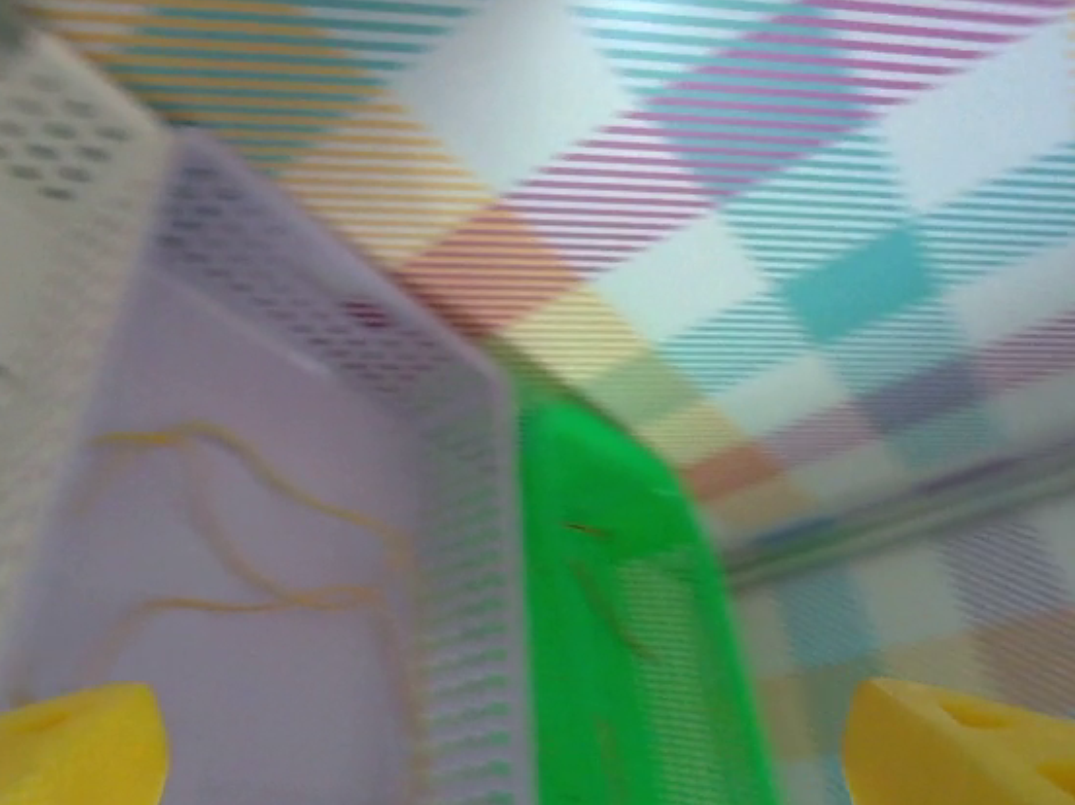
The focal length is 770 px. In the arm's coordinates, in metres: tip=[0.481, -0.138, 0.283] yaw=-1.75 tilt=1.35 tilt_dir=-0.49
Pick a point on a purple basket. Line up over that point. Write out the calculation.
Purple basket: pixel (459, 549)
Where the gripper would land: left of the image
Error right in the image ≈ 0.223 m
Error up in the image ≈ 0.225 m
Image right, in the arm's axes = (cos(yaw), sin(yaw)) = (cos(-1.75), sin(-1.75)) = (-0.178, -0.984)
Image up, in the arm's axes = (-sin(yaw), cos(yaw)) = (0.984, -0.178)
Move = error right * image right + error up * image up = 0.223 * (-0.178, -0.984) + 0.225 * (0.984, -0.178) = (0.182, -0.259) m
Goal = tip + move = (0.481, -0.138) + (0.182, -0.259) = (0.663, -0.397) m
Length of the move = sqrt(0.182^2 + (-0.259)^2) = 0.317 m
Lined up before the move (within 0.02 m)? 0.317 >= 0.02, so no
